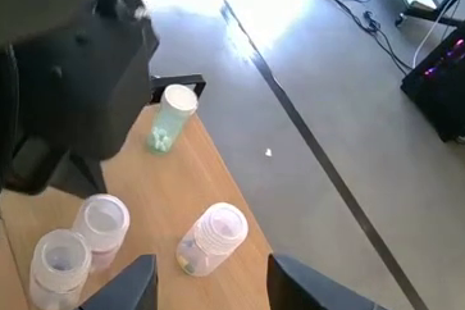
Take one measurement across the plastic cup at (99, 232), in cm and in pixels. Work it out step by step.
Physical size ~ 3.1 cm
Endpoints: (75, 220), (120, 242)
Size in the image = sqrt((120 - 75)**2 + (242 - 220)**2) = 50 px
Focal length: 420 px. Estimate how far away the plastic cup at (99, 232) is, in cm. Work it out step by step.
Distance from the camera = focal length * physical size / size in the image = 420 * 3.1 / 50 = 26.0 cm
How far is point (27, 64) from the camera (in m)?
0.154
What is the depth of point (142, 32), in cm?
18.5
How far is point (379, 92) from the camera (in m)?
2.448
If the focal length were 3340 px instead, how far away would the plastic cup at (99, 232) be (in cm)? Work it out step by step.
Distance from the camera = focal length * physical size / size in the image = 3340 * 3.1 / 50 = 207.1 cm
